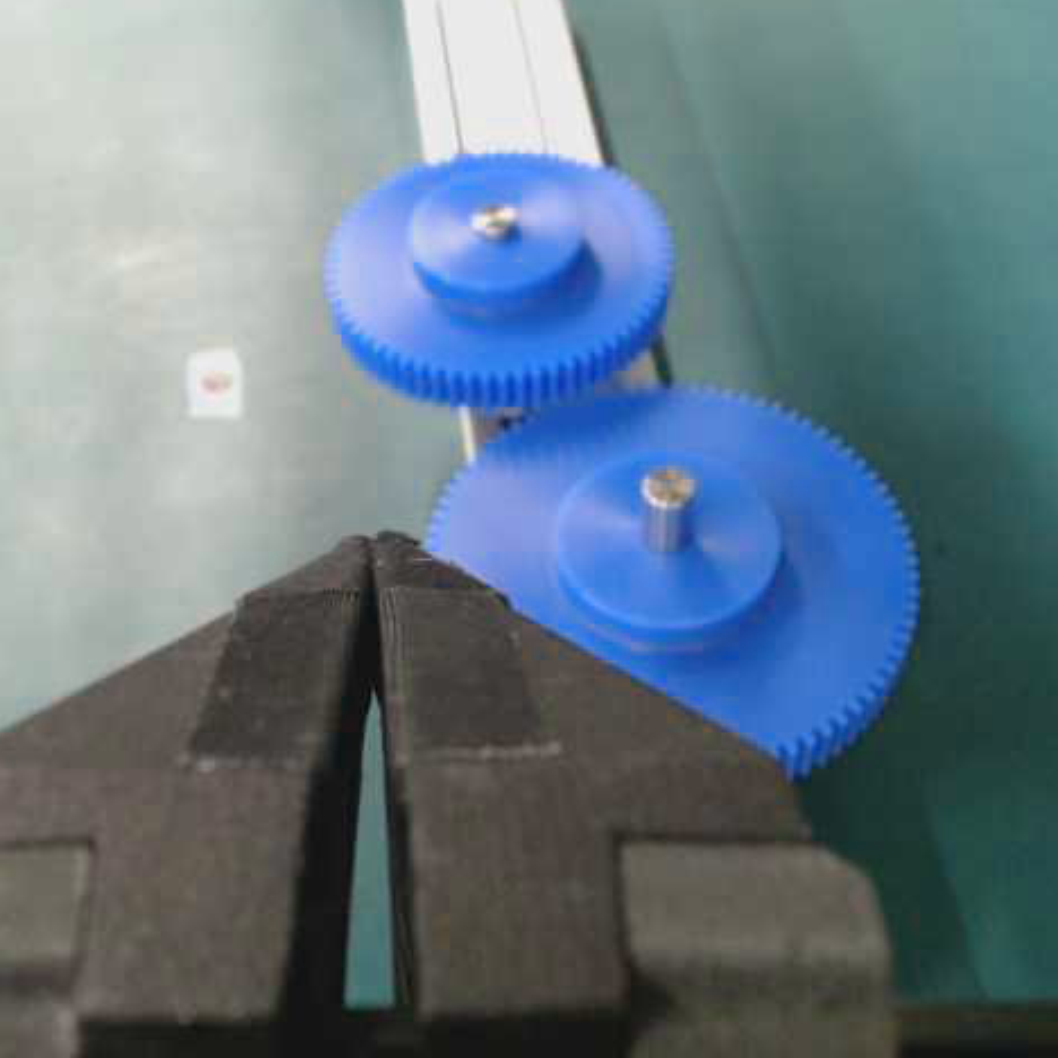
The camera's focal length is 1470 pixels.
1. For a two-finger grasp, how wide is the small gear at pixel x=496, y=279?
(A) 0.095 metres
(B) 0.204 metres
(A)
